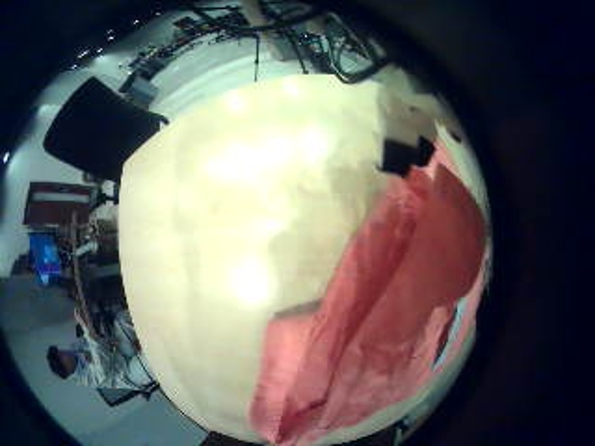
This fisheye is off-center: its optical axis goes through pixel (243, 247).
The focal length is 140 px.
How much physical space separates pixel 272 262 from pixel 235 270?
36mm

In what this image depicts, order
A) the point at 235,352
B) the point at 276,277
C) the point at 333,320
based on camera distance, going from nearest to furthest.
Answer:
the point at 333,320, the point at 276,277, the point at 235,352

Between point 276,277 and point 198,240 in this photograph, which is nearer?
point 276,277

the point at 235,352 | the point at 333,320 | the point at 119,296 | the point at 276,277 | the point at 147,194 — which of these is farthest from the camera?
the point at 119,296

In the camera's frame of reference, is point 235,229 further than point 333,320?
Yes

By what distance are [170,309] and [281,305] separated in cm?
15.1

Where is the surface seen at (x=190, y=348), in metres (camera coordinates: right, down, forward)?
(-0.075, 0.144, 0.163)

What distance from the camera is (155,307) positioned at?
0.610 ft

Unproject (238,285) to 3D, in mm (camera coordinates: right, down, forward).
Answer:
(-4, 36, 128)

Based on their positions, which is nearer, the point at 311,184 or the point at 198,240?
the point at 311,184

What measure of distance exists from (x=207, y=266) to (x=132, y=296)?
207 millimetres

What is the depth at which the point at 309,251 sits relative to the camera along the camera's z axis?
10.4 centimetres

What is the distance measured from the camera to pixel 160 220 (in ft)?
0.546

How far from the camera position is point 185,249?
151 millimetres

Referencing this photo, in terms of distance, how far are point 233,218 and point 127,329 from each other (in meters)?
1.199

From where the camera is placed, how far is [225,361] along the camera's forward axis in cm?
14.2

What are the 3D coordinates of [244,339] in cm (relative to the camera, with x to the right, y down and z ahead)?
(0.1, 9.7, 13.0)

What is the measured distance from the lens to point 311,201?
101mm

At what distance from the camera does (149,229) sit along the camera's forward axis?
0.178 metres

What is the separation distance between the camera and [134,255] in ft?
0.657

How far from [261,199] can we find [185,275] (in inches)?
4.66

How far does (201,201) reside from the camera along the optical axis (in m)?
0.139

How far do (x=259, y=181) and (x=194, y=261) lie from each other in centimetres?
10.5
